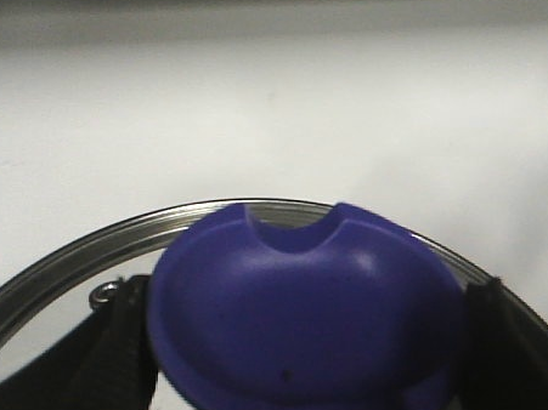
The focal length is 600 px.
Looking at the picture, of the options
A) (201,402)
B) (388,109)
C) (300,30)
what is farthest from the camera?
(388,109)

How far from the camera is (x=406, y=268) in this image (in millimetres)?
114

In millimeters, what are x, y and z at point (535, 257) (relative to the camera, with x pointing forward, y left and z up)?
(386, -170, -34)

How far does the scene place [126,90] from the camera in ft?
0.935

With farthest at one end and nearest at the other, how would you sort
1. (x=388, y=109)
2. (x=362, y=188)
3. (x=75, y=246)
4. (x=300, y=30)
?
(x=362, y=188) → (x=388, y=109) → (x=300, y=30) → (x=75, y=246)

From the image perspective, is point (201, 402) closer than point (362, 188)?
Yes

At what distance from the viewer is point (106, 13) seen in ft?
0.871

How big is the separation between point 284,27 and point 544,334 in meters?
0.222

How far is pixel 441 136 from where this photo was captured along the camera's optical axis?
32.9 centimetres

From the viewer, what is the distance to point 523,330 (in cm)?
9.1

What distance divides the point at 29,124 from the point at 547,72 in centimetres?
26.9

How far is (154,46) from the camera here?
0.907ft

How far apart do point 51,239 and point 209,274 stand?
23.2 cm

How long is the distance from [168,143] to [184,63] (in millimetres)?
43

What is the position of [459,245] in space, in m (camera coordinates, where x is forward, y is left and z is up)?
(0.371, -0.116, -0.025)

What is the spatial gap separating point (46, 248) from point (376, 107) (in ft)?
0.610

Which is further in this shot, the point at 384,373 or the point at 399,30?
the point at 399,30

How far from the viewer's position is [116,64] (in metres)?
0.278

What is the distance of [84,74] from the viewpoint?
0.278 metres

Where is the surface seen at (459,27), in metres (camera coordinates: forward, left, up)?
(0.298, -0.096, 0.092)

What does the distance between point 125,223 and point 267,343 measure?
97 millimetres

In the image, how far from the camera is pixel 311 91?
11.90 inches

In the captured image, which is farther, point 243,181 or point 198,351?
point 243,181
